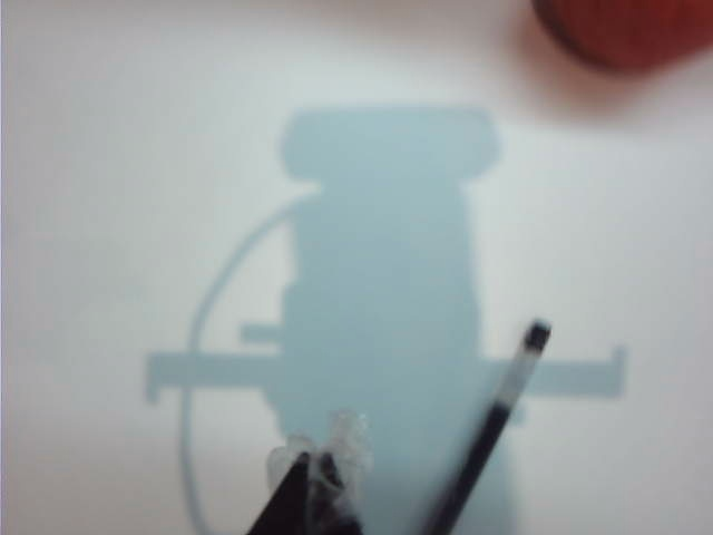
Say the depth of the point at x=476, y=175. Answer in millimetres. About 207 mm from the camera.
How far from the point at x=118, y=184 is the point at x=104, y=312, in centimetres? Straight line: 5.5 cm.
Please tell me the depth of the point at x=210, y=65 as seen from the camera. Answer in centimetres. 21.7 cm from the camera.
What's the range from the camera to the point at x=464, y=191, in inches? Its depth is about 8.2 in.
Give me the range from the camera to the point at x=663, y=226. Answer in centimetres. 20.1 cm.
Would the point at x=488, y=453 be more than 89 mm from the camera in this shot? Yes.
